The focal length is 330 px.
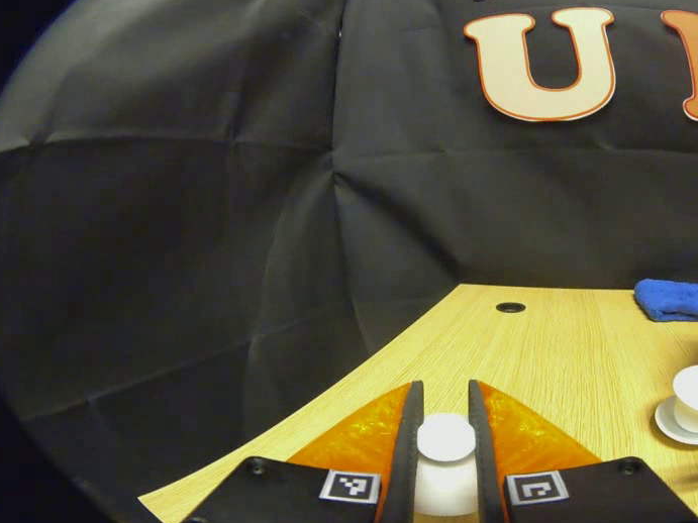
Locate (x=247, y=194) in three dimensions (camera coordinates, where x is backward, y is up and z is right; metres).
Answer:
(-0.529, 0.125, -0.179)

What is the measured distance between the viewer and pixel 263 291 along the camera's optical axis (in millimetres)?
565

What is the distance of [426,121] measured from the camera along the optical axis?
619 mm

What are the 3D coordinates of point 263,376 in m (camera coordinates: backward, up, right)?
(-0.550, -0.233, -0.169)

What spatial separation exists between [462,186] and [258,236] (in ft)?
1.375

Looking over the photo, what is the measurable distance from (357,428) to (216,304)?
0.443 m

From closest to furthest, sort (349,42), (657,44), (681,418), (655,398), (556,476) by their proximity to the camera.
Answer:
(556,476) < (681,418) < (655,398) < (657,44) < (349,42)

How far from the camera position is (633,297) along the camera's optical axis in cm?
45.4

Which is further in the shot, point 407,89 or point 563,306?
point 407,89

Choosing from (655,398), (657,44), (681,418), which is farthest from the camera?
(657,44)

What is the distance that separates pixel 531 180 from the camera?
545 millimetres

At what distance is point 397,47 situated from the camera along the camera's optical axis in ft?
1.950

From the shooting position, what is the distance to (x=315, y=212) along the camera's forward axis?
0.666 m

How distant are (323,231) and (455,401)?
0.485m

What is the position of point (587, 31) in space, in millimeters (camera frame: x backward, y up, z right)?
(-349, 536, 423)

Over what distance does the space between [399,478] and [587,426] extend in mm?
259

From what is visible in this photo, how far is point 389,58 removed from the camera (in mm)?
610

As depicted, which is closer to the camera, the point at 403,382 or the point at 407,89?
the point at 403,382

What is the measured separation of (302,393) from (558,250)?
2.068 ft

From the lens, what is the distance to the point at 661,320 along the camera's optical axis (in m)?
0.333

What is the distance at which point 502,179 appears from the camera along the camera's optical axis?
1.891 feet

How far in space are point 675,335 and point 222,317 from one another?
0.711 m

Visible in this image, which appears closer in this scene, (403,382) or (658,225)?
(403,382)
